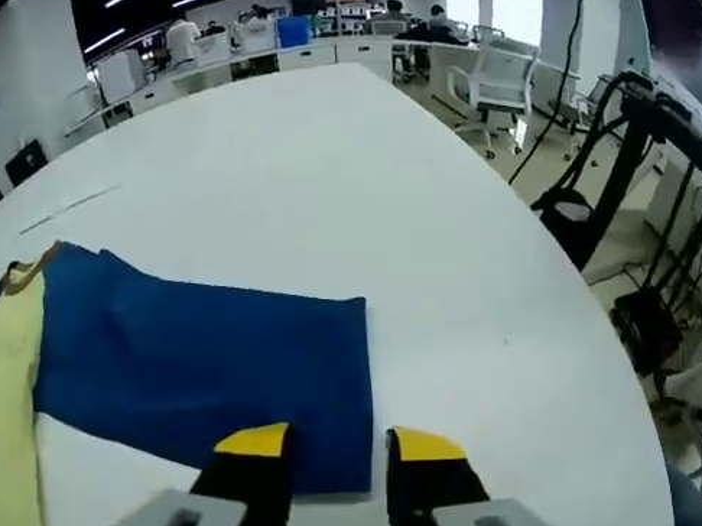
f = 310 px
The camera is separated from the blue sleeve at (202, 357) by 0.145 m.
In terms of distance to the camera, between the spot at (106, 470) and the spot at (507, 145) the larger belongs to the spot at (507, 145).
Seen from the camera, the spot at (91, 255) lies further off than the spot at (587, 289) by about 0.053 m.
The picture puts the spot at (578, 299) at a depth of 0.164 m.
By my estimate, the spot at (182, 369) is 0.140 m from the camera.
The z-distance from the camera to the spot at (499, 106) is 1.711 m.
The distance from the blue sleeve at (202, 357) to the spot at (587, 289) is 0.252 m.
